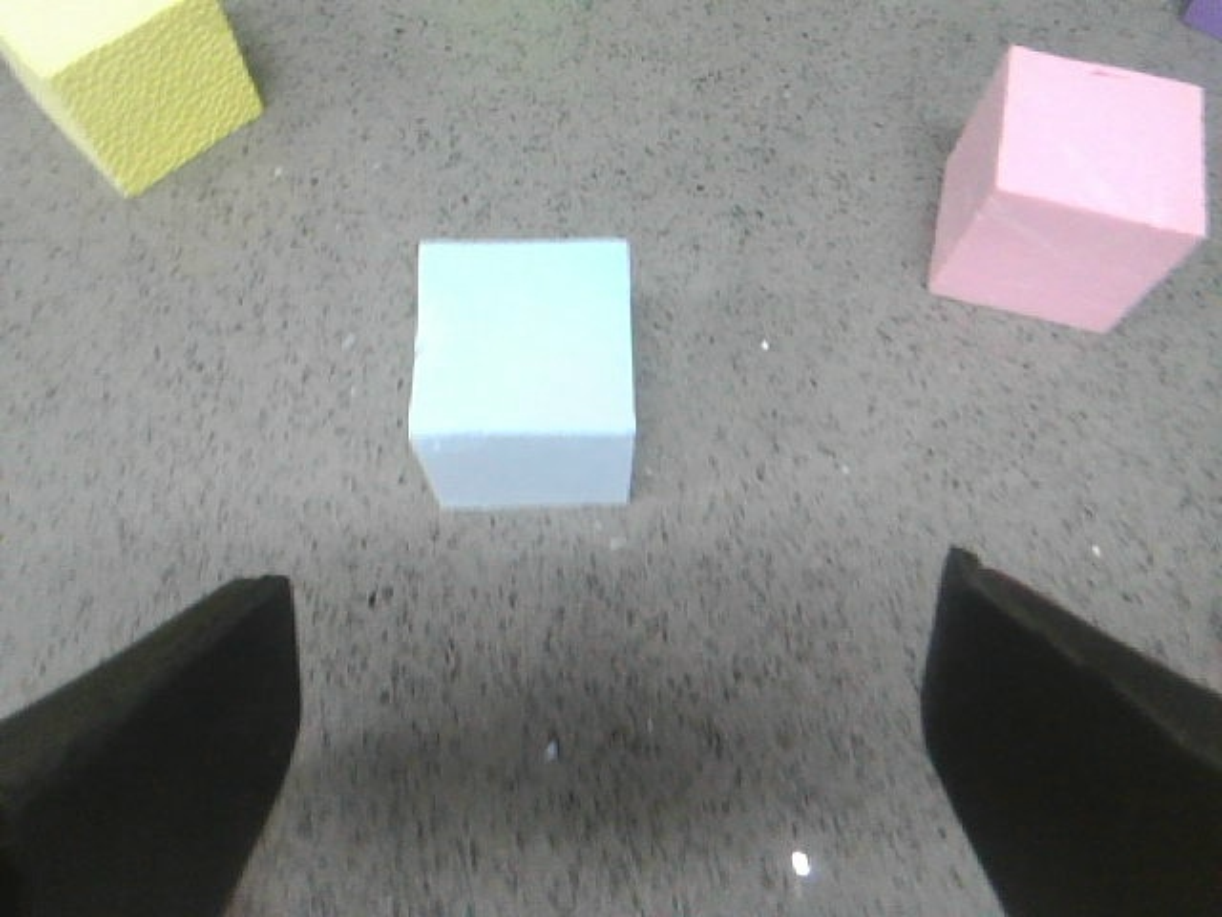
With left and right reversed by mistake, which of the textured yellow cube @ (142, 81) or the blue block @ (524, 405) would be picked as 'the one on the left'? The blue block.
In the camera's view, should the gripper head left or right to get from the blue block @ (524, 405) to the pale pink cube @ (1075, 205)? Right.
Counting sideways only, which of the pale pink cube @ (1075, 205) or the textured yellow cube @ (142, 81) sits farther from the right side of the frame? The textured yellow cube.
